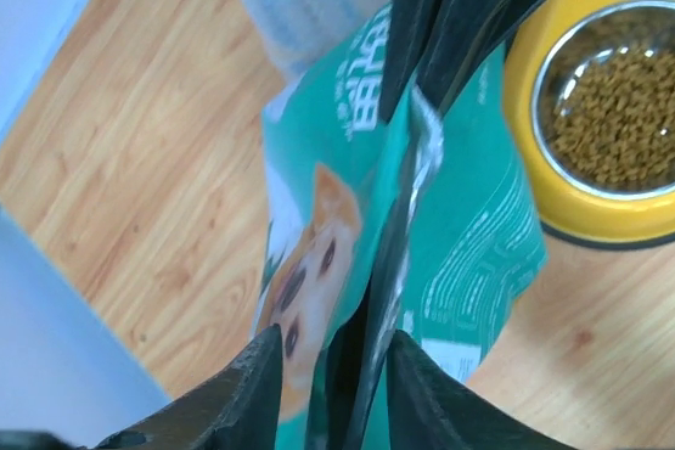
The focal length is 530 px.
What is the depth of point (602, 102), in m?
0.400
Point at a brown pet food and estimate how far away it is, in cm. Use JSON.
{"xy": [624, 123], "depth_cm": 39.7}
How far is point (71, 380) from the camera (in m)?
0.544
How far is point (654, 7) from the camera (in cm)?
36.5
